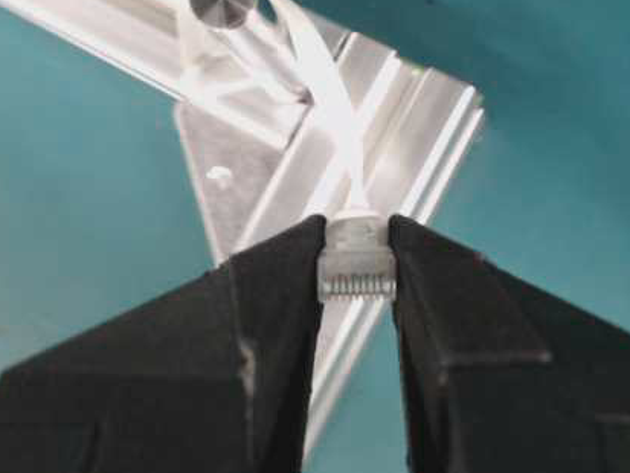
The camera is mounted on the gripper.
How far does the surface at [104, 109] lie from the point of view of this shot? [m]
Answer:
The surface at [104, 109] sits about 0.253 m away.
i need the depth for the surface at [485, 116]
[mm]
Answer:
Somewhere near 229 mm.
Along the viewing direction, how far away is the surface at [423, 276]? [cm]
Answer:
It's 11.6 cm away.
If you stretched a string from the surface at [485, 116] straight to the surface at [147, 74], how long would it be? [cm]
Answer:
Somewhere around 7.8 cm.
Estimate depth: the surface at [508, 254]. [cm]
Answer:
22.5 cm or so.
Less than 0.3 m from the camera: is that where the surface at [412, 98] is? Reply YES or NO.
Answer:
YES.
